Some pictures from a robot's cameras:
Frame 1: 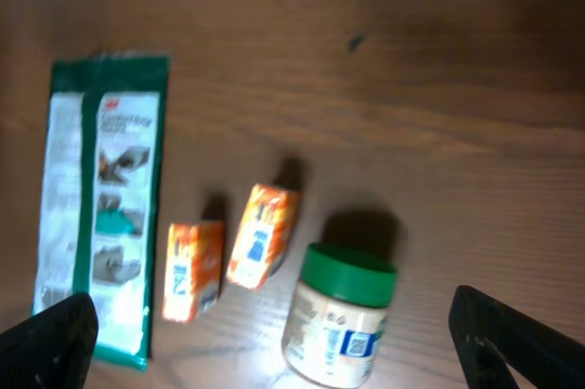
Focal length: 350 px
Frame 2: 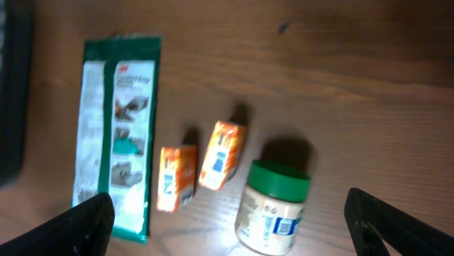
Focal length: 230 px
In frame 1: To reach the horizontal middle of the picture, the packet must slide right.
